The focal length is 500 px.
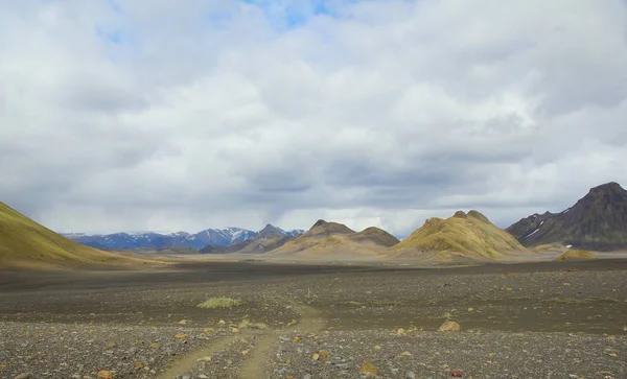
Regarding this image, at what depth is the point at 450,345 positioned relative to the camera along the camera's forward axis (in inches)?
702

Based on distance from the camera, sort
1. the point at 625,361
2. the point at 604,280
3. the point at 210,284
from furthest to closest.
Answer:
the point at 210,284 → the point at 604,280 → the point at 625,361

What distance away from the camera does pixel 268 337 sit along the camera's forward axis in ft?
65.2

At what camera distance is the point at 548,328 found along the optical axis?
24297mm

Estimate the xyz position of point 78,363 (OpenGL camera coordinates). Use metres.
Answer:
(-6.18, -4.60, -13.14)

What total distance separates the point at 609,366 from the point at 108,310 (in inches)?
1245

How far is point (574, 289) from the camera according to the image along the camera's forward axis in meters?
40.2

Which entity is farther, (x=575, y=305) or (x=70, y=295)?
(x=70, y=295)

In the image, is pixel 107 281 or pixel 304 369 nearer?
pixel 304 369

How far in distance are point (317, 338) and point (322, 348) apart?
257 cm

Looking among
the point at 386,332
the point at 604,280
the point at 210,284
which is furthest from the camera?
the point at 210,284

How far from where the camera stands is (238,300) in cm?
3850

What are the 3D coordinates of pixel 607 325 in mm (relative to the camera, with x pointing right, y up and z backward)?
(14676, -6777, -24875)

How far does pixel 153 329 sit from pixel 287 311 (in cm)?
1327

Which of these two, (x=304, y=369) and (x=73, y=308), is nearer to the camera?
(x=304, y=369)

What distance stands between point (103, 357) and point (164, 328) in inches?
355

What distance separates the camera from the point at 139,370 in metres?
13.0

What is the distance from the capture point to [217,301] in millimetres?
36500

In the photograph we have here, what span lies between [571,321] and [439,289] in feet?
56.8

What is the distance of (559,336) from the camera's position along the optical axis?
2034 centimetres

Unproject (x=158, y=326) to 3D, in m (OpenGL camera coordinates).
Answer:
(-8.09, -7.13, -25.98)

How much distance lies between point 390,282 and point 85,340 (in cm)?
4121

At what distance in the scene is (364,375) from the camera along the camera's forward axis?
13.1 meters
